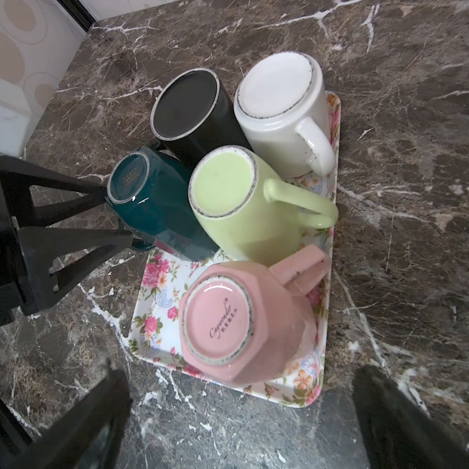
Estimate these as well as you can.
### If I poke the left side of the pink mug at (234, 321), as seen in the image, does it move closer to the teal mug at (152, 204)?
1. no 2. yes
1. no

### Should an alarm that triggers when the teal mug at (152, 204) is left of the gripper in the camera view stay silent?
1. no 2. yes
1. no

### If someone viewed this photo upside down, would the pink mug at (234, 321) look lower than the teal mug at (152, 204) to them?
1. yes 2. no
2. no

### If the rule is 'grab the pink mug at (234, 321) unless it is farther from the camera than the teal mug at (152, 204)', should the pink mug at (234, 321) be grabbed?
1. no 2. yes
2. yes

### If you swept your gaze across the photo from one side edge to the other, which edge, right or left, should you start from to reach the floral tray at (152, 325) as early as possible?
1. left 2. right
1. left

